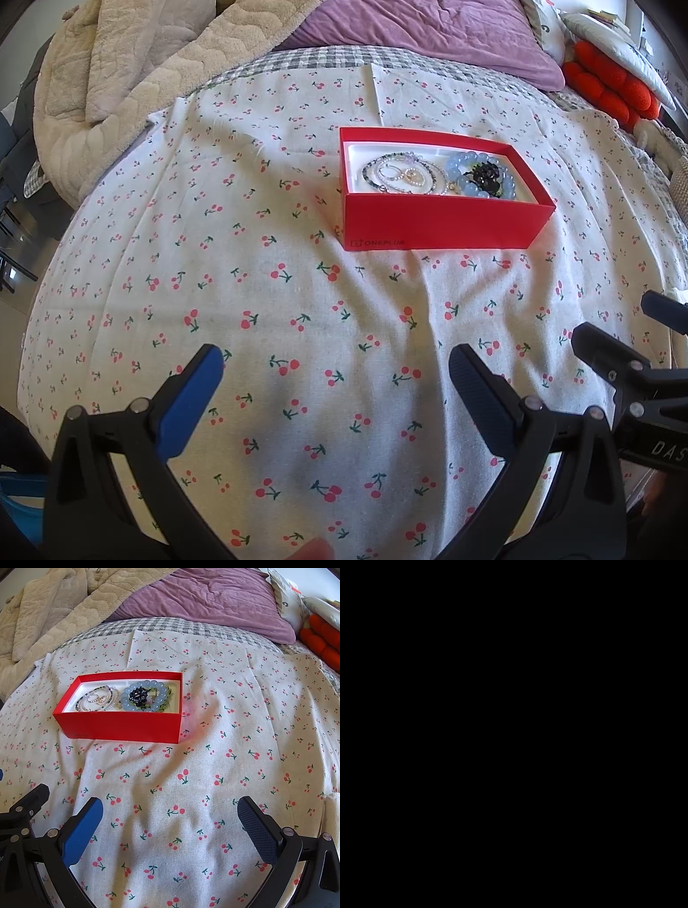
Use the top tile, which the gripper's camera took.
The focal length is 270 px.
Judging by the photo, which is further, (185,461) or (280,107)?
(280,107)

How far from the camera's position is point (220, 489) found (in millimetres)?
116

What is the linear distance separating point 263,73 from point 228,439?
45.7 cm

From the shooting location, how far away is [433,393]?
0.153 m

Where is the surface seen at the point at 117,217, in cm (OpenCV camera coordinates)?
(-29.4, -7.9, 25.2)

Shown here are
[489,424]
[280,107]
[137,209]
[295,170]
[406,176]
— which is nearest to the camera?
[489,424]

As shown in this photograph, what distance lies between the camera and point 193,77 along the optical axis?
0.332 m

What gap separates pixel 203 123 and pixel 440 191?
12.73 inches

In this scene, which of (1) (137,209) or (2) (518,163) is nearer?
(2) (518,163)

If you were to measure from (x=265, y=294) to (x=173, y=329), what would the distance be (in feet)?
0.256

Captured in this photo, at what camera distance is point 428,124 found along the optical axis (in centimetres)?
29.2

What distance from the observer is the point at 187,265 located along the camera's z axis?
7.88 inches

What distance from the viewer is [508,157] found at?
21.9cm

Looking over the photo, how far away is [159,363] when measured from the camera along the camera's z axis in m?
0.158

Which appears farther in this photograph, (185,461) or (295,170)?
(295,170)

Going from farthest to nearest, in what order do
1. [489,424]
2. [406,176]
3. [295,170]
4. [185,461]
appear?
[295,170] → [406,176] → [185,461] → [489,424]

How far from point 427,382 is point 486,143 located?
8.76 inches

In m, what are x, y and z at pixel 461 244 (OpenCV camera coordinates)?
(0.095, -0.029, 0.203)

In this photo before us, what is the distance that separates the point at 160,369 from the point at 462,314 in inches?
8.87

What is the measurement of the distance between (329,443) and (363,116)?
35.0cm

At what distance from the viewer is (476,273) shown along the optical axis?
195 millimetres

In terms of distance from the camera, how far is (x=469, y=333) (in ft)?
0.574

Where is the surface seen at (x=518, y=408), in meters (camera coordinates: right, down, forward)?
(0.053, 0.039, 0.062)
